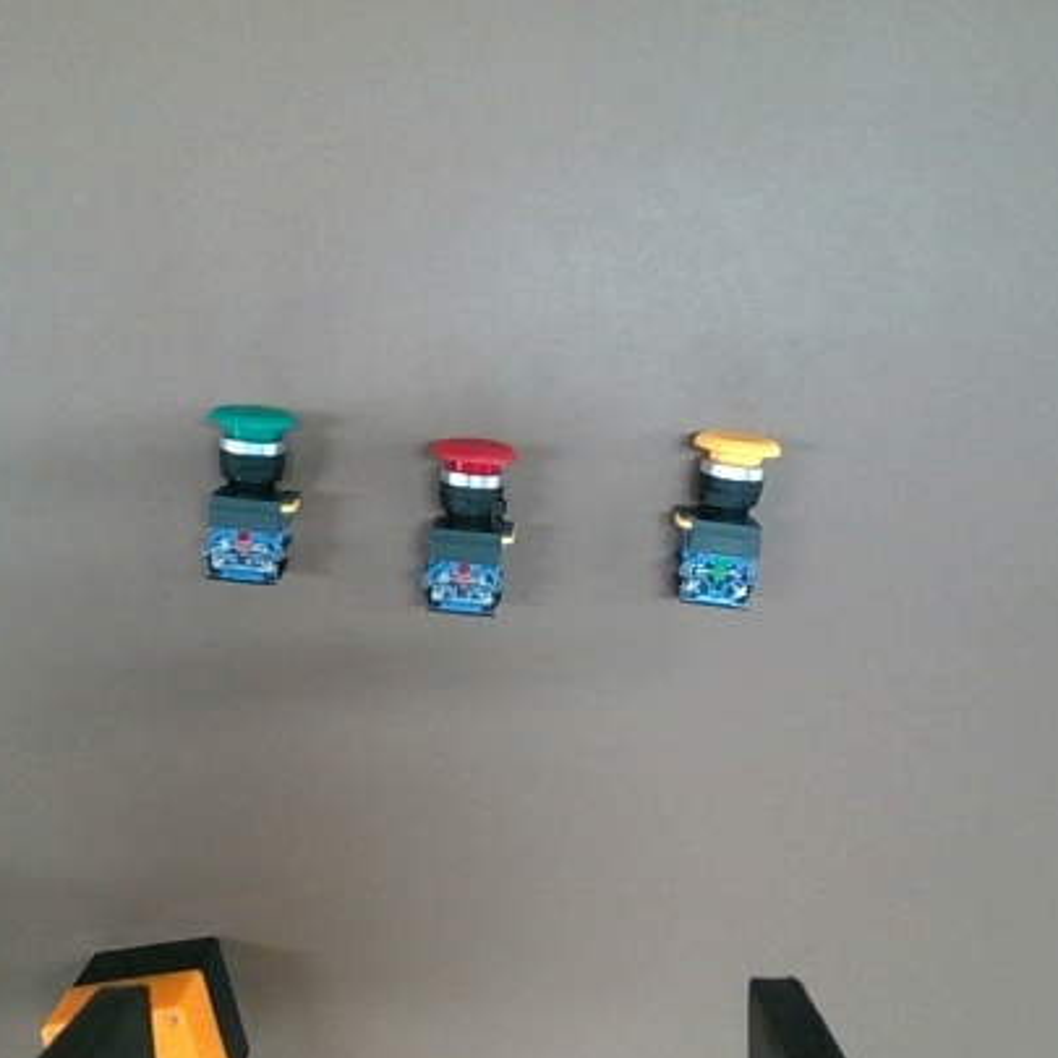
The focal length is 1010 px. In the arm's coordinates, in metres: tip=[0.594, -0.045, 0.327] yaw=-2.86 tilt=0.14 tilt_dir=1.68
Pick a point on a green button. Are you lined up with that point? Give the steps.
Green button: at (249, 487)
Going straight down, the gripper lands at: (503, 587)
Offset right in the picture ≈ -0.115 m
Offset up in the picture ≈ 0.047 m
Picture right, in the arm's axes = (cos(yaw), sin(yaw)) = (cos(-2.86), sin(-2.86)) = (-0.961, -0.278)
Picture up, in the arm's axes = (-sin(yaw), cos(yaw)) = (0.278, -0.961)
Move = offset right · picture right + offset up · picture up = -0.115 · (-0.961, -0.278) + 0.047 · (0.278, -0.961) = (0.124, -0.013) m
New position = tip + move = (0.594, -0.045) + (0.124, -0.013) = (0.718, -0.058) m
Distance to move = √(0.124² + (-0.013)²) = 0.125 m
Lined up (within 0.02 m)? 0.125 ≥ 0.02, so no
